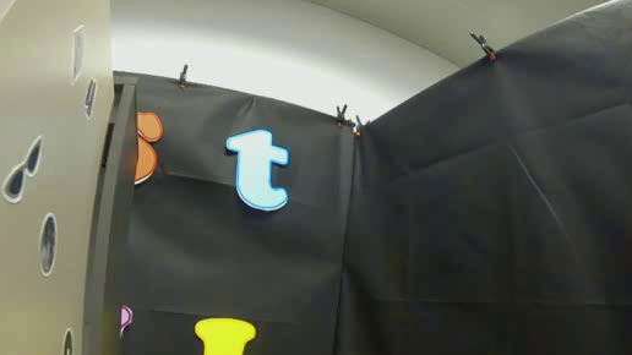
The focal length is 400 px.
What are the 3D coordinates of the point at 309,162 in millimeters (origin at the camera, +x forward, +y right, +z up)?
(1182, -19, 53)

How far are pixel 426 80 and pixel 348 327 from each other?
1.374 m

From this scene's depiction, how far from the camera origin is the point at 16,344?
0.436 feet

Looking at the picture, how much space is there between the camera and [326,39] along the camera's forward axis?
1524 millimetres

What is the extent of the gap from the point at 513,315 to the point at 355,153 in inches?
30.91

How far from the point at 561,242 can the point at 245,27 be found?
48.48 inches

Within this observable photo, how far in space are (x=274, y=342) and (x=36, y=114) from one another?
0.935 meters

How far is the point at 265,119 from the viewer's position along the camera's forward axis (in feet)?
3.807

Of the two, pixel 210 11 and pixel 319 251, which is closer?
pixel 319 251

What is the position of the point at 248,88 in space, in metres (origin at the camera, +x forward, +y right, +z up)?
(1.196, -0.195, 0.322)

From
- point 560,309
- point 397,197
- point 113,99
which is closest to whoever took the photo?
point 113,99

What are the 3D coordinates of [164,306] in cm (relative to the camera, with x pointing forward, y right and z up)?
(81.7, -35.3, -33.5)

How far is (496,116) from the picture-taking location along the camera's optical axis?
77.8cm

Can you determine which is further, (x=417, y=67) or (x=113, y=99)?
(x=417, y=67)

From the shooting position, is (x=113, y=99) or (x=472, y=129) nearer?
(x=113, y=99)

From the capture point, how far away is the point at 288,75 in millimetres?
1318

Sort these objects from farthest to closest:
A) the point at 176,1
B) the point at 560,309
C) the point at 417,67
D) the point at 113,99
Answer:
the point at 417,67
the point at 176,1
the point at 560,309
the point at 113,99

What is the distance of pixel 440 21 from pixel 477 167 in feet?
4.136

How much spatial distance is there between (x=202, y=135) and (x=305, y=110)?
14.55 inches

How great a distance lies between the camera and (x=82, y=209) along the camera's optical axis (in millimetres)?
324

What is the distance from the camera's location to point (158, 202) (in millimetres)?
897

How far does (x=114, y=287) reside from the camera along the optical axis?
1.441ft

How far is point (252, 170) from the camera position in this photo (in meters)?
1.057
